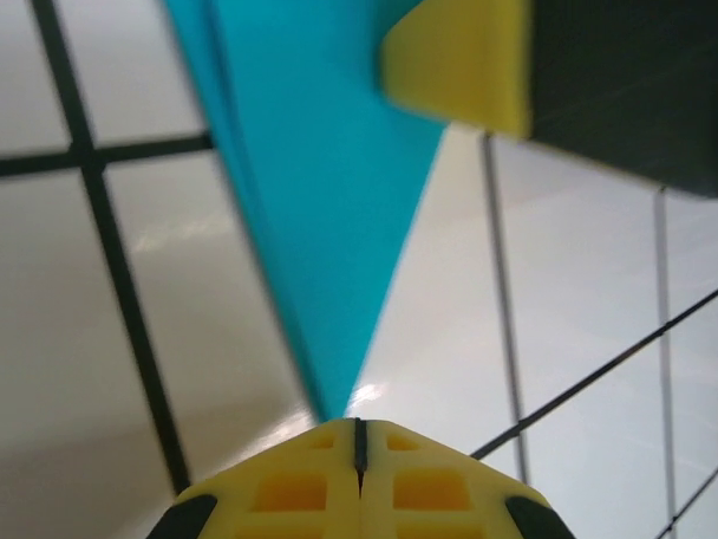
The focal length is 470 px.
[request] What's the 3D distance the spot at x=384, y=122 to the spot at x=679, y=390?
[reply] 200 mm
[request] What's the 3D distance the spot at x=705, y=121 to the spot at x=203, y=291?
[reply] 93 mm
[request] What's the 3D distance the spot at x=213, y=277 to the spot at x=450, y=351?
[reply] 71 mm
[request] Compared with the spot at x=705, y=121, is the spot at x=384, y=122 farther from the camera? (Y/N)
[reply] Y
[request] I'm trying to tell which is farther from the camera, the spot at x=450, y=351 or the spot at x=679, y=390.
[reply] The spot at x=679, y=390
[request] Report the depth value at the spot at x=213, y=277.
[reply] 93 mm
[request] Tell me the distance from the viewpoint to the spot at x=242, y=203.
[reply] 95 mm
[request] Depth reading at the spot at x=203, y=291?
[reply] 92 mm
